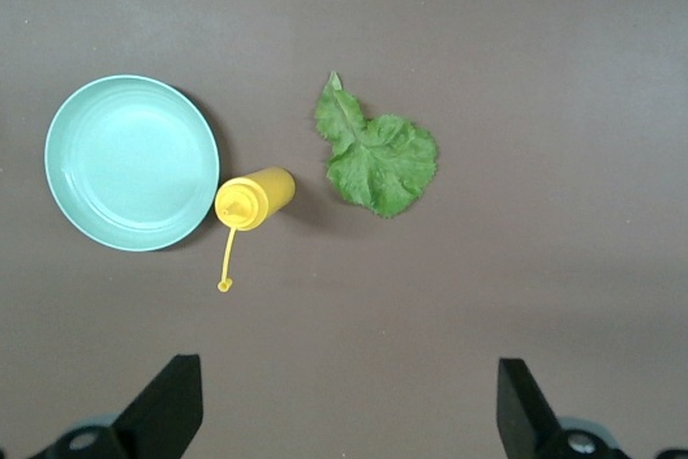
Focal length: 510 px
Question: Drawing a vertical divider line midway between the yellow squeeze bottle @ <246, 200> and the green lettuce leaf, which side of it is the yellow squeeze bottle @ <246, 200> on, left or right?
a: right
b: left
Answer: b

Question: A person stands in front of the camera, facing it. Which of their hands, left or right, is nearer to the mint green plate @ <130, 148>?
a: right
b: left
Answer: a

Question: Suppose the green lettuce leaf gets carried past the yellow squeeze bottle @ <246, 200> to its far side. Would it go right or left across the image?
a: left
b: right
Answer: a

